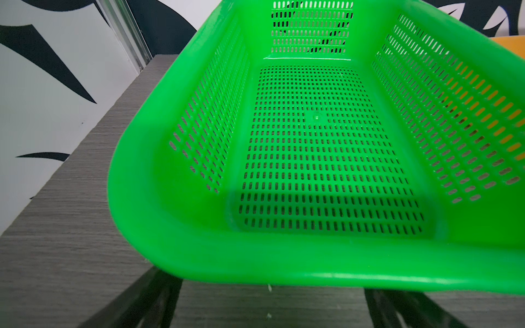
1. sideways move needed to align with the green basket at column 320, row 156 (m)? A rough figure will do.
right: 0.06
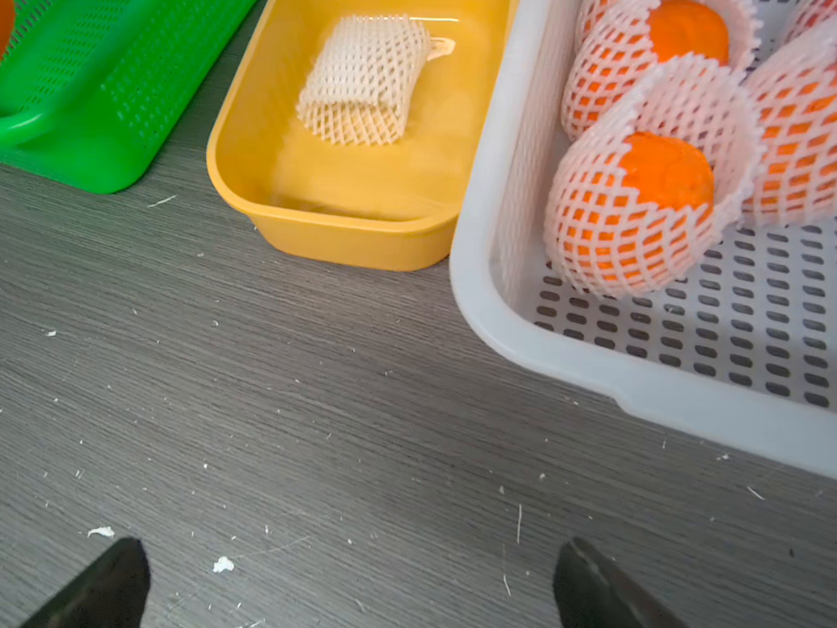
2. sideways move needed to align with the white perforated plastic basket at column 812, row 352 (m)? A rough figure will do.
right: 0.23
